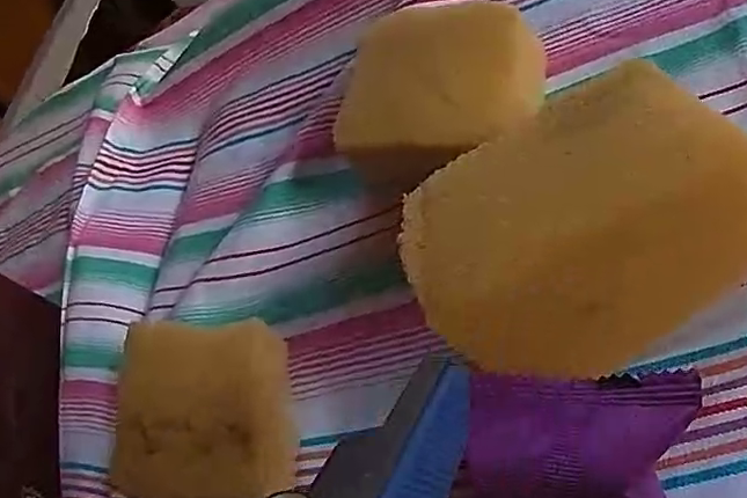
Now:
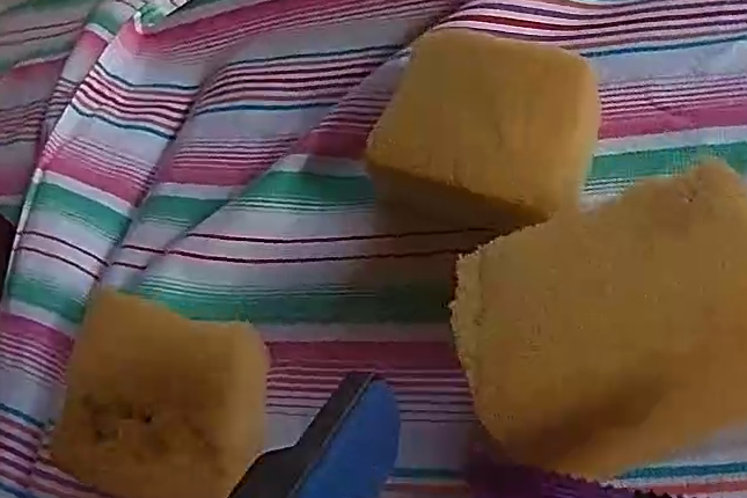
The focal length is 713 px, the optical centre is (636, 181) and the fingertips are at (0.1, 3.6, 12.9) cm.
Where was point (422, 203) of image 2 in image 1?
[400, 176]
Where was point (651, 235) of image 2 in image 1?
[564, 137]
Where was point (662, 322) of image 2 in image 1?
[587, 210]
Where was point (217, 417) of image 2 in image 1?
[243, 408]
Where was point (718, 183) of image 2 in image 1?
[637, 80]
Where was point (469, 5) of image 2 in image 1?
out of view
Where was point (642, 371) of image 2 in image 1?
[573, 262]
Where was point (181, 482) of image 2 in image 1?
[225, 474]
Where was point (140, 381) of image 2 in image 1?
[175, 396]
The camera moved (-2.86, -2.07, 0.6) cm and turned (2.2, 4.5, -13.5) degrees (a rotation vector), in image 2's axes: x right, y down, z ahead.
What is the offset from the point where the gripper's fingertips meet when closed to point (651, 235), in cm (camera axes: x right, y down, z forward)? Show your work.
In image 1: (564, 137)
Lens distortion: small
With the camera's turn undone = (564, 137) rotated by (-2.2, -4.5, 13.5) degrees = (517, 142)
Parallax in x = 517 - 651 = -134 px
Pixels from centre = 517 - 636 = -119 px
Depth = (focal length * move right - pixels from centre * move ahead) / parallax = (713 * (-2.86) - (-119) * 0.6) / (-134) = (-2039.18 - (-71.4)) / (-134) = -1967.78 / (-134) = 14.7 cm
Right of the camera = (x - centre x) * depth / focal length = (651 - 636) * 14.7 / 713 = 0.3 cm
Down from the camera = (y - centre y) * depth / focal length = (235 - 181) * 14.7 / 713 = 1.1 cm
From the fingertips = (right, down, depth) - fingertips = (0.3, 1.1, 14.7) - (0.1, 3.6, 12.9) = (0.2, -2.5, 1.8) cm
Between the fingers? no
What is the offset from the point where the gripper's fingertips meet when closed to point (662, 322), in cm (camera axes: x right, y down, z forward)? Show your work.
In image 1: (587, 210)
Lens distortion: small
With the camera's turn undone = (587, 210) rotated by (-2.2, -4.5, 13.5) degrees = (522, 219)
Parallax in x = 522 - 662 = -140 px
Pixels from centre = 522 - 636 = -114 px
Depth = (focal length * move right - pixels from centre * move ahead) / parallax = (713 * (-2.86) - (-114) * 0.6) / (-140) = (-2039.18 - (-68.4)) / (-140) = -1970.78 / (-140) = 14.1 cm
Right of the camera = (x - centre x) * depth / focal length = (662 - 636) * 14.1 / 713 = 0.5 cm
Down from the camera = (y - centre y) * depth / focal length = (322 - 181) * 14.1 / 713 = 2.8 cm
From the fingertips = (right, down, depth) - fingertips = (0.5, 2.8, 14.1) - (0.1, 3.6, 12.9) = (0.4, -0.8, 1.2) cm
Between the fingers? maybe
